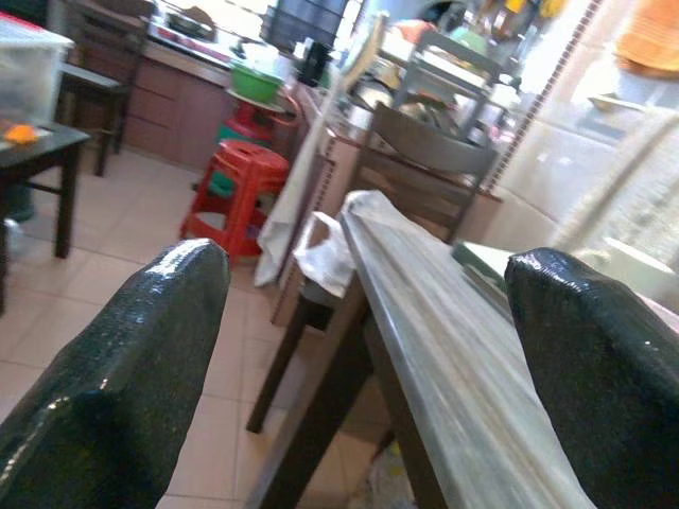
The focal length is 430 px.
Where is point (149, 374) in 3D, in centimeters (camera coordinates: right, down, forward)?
(-2.8, 1.9, 6.3)

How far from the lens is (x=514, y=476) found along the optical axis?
24.9 cm

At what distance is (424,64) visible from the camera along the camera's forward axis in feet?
3.967

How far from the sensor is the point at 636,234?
2.903 ft

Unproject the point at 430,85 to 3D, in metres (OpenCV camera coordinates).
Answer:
(0.258, -0.477, 1.274)

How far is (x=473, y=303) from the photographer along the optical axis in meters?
0.471

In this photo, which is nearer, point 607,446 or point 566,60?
point 607,446

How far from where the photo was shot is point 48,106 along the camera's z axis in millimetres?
1154

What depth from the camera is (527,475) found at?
25.5cm

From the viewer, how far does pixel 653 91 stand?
40.56 inches

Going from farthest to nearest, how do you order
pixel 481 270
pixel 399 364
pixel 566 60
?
pixel 566 60 → pixel 481 270 → pixel 399 364

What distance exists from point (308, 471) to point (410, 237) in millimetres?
401

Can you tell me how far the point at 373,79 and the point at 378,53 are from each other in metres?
0.116

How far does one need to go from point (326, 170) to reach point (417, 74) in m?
0.370

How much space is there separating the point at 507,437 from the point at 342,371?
1.052 feet

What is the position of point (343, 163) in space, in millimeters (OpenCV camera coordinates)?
(4, -246, 1272)

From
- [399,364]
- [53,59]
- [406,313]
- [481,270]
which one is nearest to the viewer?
[399,364]

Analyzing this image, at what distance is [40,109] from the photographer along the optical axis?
3.696 feet

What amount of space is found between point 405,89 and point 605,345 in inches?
48.59

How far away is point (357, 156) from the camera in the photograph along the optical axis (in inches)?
49.65

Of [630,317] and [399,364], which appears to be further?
[399,364]

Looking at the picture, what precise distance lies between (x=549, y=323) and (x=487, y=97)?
4.501 ft
